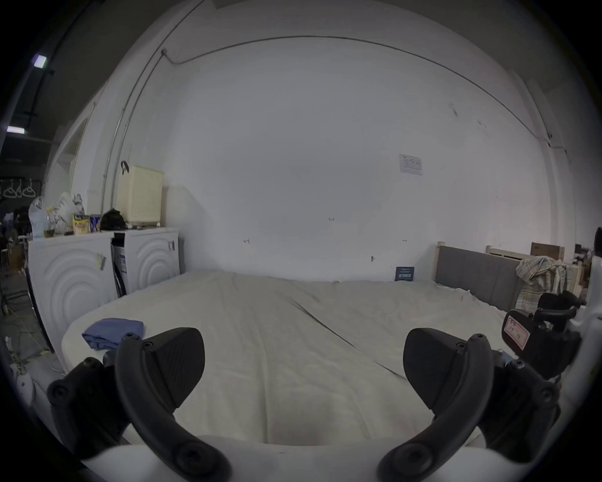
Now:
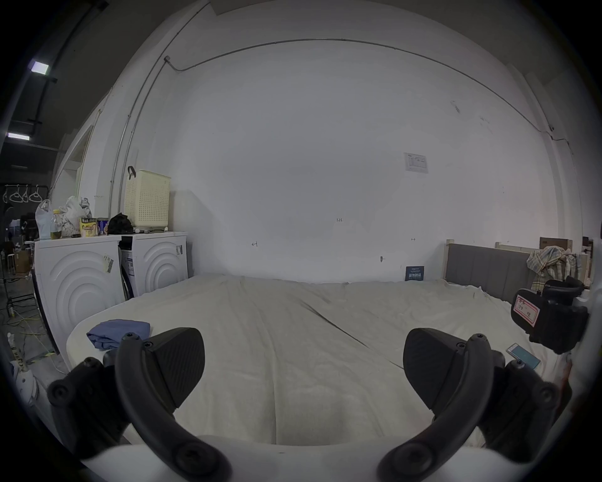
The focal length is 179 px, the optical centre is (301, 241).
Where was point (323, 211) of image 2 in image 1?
[315, 209]
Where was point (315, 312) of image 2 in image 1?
[305, 311]
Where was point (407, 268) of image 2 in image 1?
[397, 269]
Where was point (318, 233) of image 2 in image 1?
[309, 232]
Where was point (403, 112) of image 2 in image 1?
[400, 113]
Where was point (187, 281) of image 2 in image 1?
[179, 278]
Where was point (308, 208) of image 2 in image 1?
[301, 207]
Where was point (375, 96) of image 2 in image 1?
[373, 96]
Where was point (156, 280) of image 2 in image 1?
[148, 276]
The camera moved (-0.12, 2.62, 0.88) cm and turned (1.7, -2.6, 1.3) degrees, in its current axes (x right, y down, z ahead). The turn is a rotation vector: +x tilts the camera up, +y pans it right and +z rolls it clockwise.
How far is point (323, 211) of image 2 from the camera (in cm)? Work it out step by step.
Same point in image 1: (315, 209)
Lens distortion: small
With the camera's turn undone = (315, 209) rotated by (-1.7, 2.6, -1.3) degrees = (322, 214)
Shift in y = 214 - 211 = 3 px, too small to triangulate
Estimated depth ≈ 130.6 cm
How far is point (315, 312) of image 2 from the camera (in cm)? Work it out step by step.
Same point in image 1: (305, 311)
Lens distortion: small
With the camera's turn undone = (305, 311) rotated by (-1.7, 2.6, -1.3) degrees = (315, 317)
Shift in y = 317 - 312 = 5 px, too small to triangulate
Estimated depth ≈ 75.2 cm
